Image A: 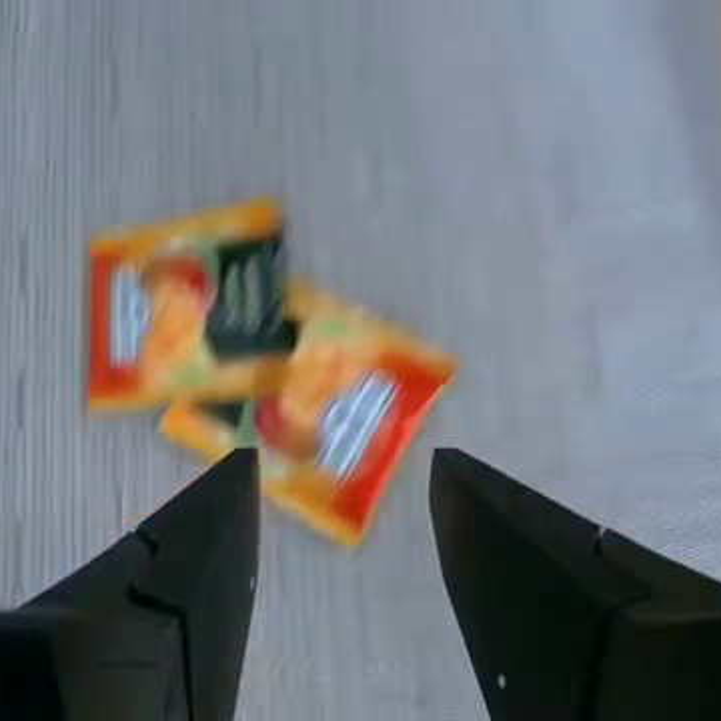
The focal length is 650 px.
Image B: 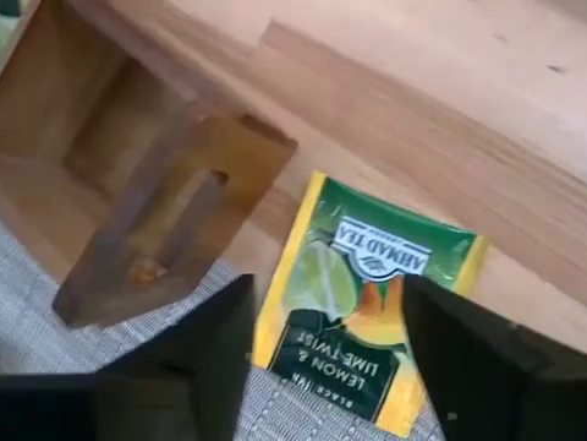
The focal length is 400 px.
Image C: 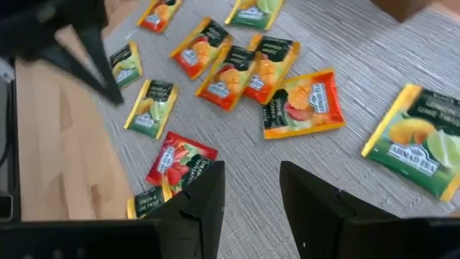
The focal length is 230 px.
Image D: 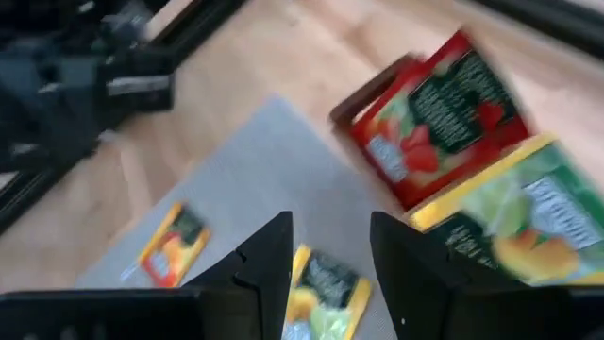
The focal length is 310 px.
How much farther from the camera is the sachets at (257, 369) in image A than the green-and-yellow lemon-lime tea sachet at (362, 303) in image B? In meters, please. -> 0.069 m
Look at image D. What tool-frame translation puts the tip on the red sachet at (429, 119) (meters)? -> 0.057 m right, 0.022 m up, 0.074 m forward
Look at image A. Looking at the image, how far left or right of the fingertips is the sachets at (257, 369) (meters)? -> 0.023 m left
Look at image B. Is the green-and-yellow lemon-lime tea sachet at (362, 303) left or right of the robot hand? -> right
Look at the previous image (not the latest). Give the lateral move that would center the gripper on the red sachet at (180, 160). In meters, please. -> 0.075 m left
